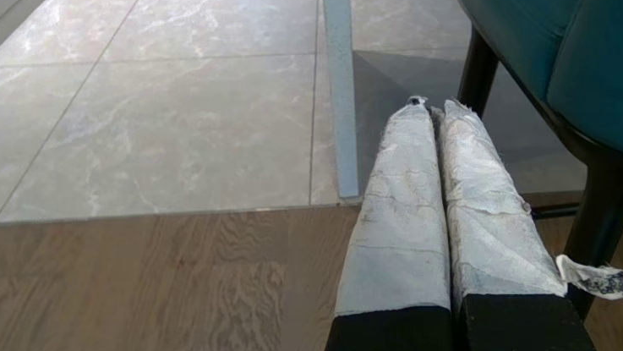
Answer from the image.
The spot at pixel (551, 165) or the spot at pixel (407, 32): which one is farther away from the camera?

the spot at pixel (407, 32)

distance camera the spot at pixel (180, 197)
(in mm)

1173 mm

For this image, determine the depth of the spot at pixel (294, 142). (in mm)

1280 mm

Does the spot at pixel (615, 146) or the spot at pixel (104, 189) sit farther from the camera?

the spot at pixel (104, 189)

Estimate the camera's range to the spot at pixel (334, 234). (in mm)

1062 mm

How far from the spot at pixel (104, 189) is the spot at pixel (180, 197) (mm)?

171 mm

